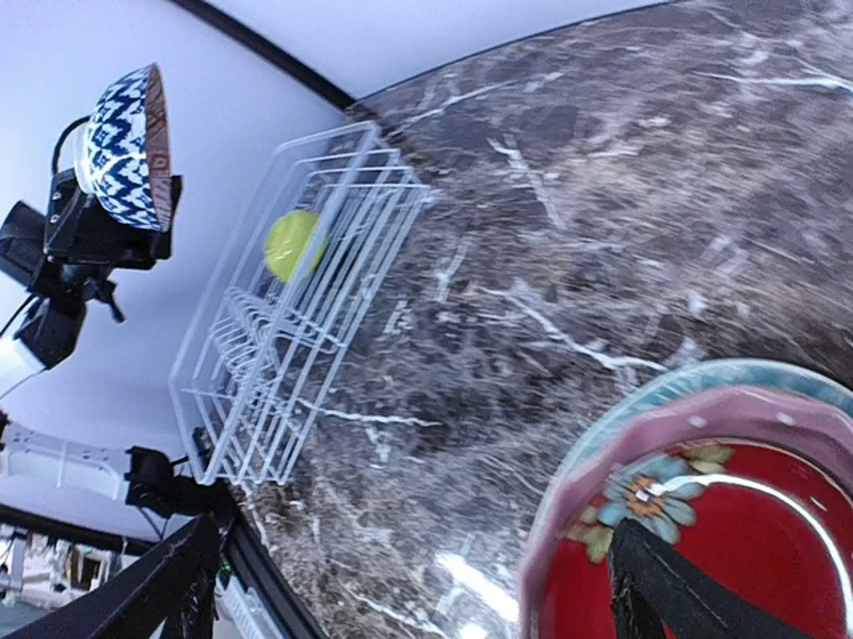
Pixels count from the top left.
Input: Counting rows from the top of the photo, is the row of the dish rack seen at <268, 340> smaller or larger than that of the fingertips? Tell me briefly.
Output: The row number is smaller for the dish rack seen at <268, 340>.
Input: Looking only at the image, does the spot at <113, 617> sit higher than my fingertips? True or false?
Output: False.
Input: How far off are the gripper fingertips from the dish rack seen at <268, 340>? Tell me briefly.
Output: Distance is 33.7 cm.
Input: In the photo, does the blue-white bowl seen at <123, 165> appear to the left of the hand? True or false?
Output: True.
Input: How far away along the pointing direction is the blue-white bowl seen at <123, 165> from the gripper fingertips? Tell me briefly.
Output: Still 17.9 cm.
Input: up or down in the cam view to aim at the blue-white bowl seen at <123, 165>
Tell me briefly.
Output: Move up in the image.
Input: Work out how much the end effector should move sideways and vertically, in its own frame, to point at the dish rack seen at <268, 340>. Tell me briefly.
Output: You'd move 13.4 cm left and 10.2 cm down.
